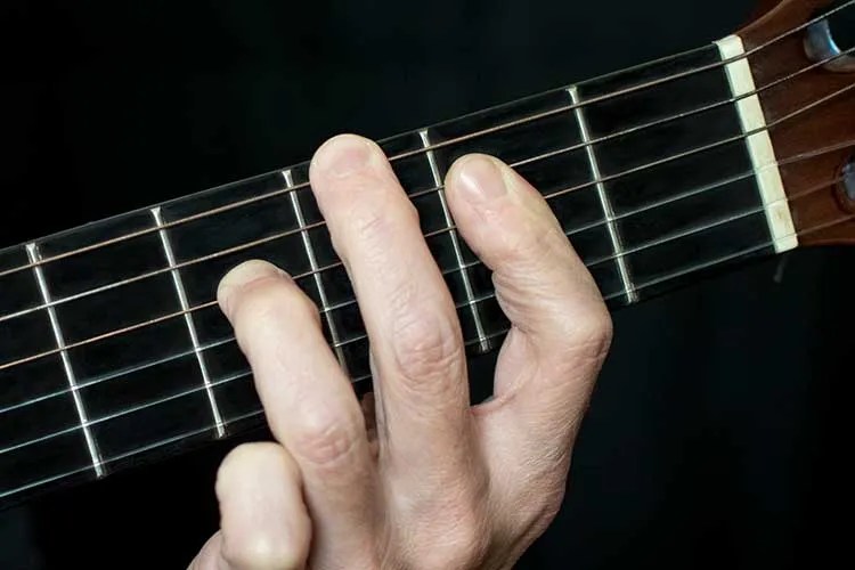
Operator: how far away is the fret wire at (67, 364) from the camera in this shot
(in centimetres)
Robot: 38.3 cm
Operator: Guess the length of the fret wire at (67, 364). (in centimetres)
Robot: 5.6 cm
